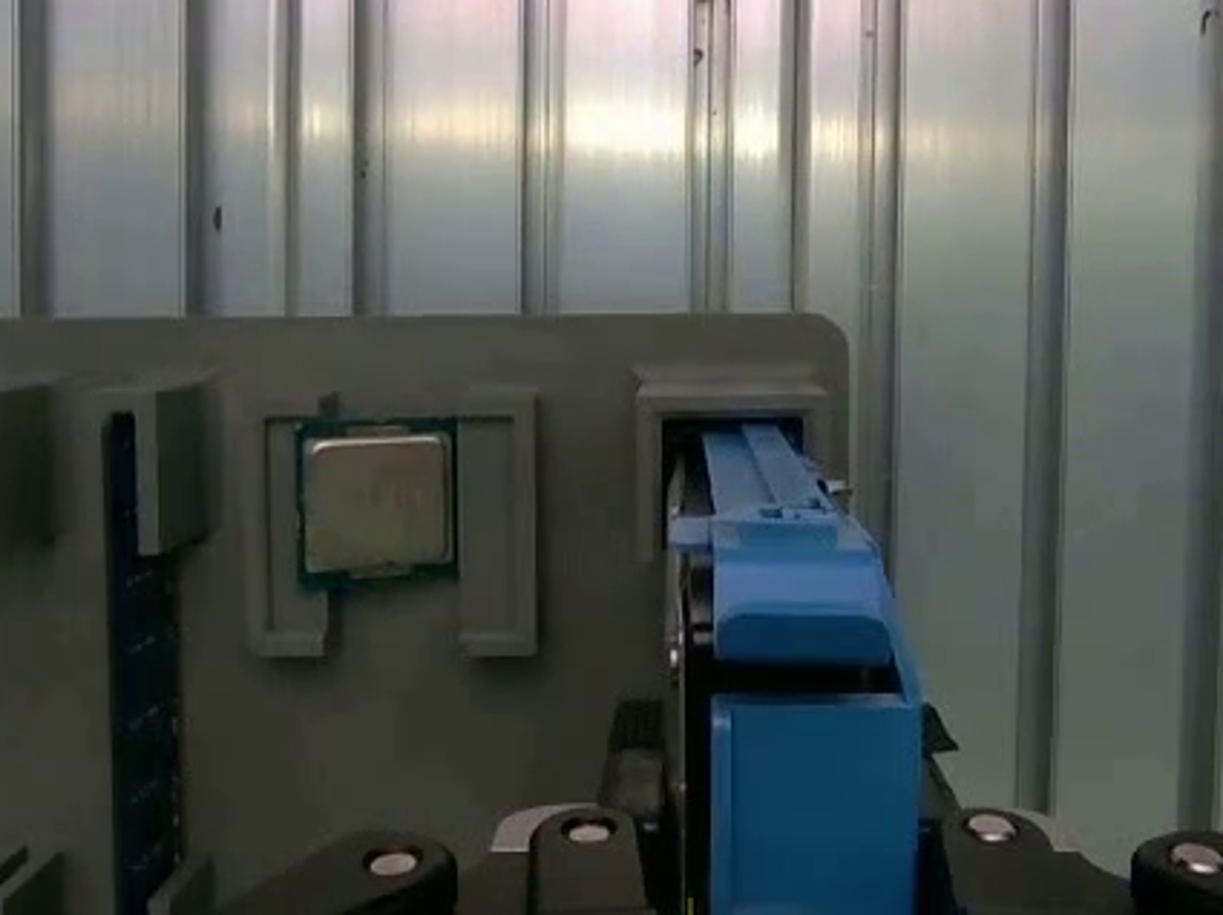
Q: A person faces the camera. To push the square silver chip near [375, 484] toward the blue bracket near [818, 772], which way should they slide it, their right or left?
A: left
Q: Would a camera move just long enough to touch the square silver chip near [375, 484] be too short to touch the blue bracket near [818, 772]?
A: no
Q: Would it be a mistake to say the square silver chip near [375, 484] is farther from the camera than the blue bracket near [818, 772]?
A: no
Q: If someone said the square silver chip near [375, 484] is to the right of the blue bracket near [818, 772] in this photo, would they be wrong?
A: yes
